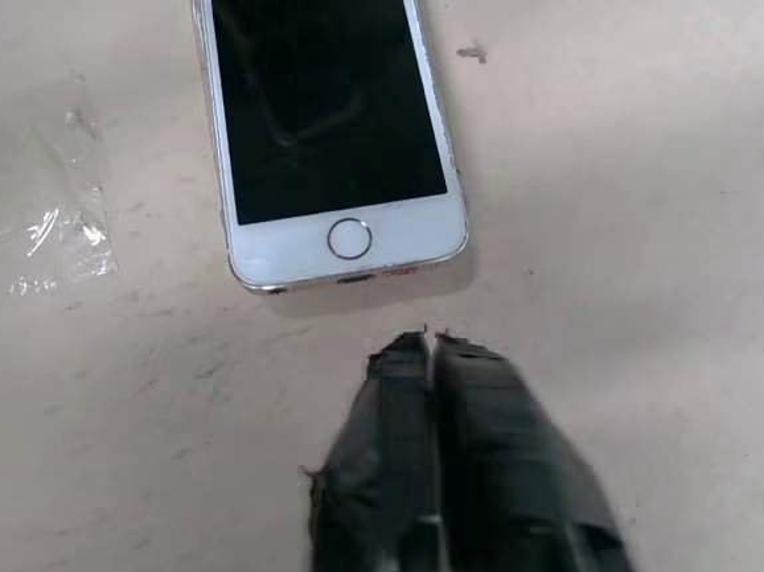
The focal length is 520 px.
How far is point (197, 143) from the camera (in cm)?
13.6
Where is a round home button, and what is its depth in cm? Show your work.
Pixel: (350, 238)
Endpoints: (335, 254), (365, 223)
Size in pixels = √((365 - 335)² + (254 - 223)²) = 43 px
Actual size ≈ 1.0 cm
Distance from the camera = focal length · actual size / size in pixels = 520 · 1.0 / 43 = 12.1 cm
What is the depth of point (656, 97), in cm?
14.0
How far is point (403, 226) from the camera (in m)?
0.122
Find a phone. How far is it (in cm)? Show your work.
Pixel: (343, 188)
Endpoints: (216, 149), (443, 118)
Size in pixels = √((443 - 216)² + (149 - 118)²) = 229 px
Actual size ≈ 5.5 cm
Distance from the camera = focal length · actual size / size in pixels = 520 · 5.5 / 229 = 12.5 cm
